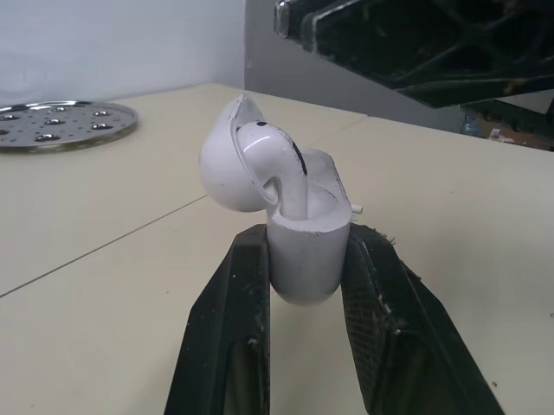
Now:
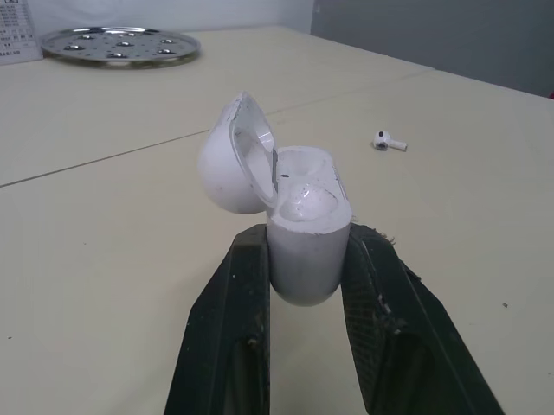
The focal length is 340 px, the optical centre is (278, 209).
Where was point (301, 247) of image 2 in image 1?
moved
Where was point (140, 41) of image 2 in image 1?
[71, 116]
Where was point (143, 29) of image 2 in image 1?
[73, 102]
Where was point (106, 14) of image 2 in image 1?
[30, 90]
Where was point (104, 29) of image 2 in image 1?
[28, 106]
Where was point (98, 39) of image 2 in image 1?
[22, 118]
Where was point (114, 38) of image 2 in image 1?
[41, 115]
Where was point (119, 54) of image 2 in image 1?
[49, 135]
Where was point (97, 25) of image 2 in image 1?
[20, 102]
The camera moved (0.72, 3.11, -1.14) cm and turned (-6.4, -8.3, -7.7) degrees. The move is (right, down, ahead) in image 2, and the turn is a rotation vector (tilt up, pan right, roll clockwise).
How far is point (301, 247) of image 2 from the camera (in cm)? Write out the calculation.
In image 1: it moved, so can't triangulate
Depth by eye ≈ 7.6 cm
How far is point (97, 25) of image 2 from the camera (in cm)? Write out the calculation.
In image 1: (20, 102)
Lens distortion: too large to triangulate
Depth by eye ≈ 49.5 cm
